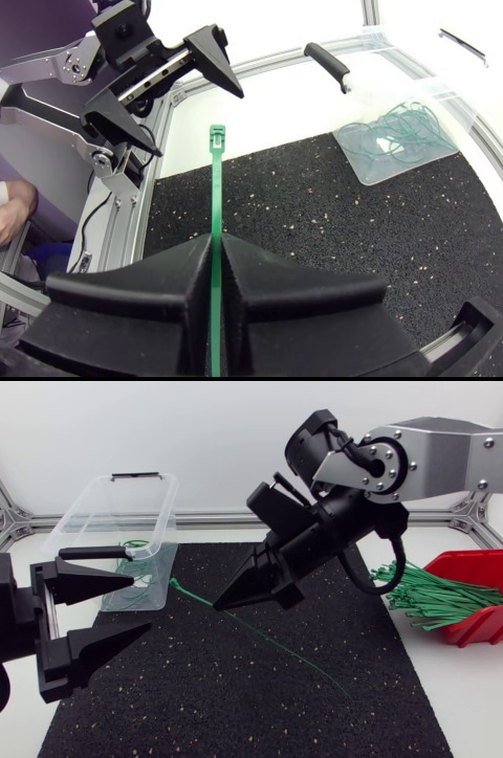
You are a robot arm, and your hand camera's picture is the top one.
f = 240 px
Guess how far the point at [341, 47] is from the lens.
61.0 centimeters
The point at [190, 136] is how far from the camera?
53.6 centimeters
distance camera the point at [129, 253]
33.1 centimeters
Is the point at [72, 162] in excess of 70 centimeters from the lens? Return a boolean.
true
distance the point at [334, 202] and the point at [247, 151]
19.9 centimeters
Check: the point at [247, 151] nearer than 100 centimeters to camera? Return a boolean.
true
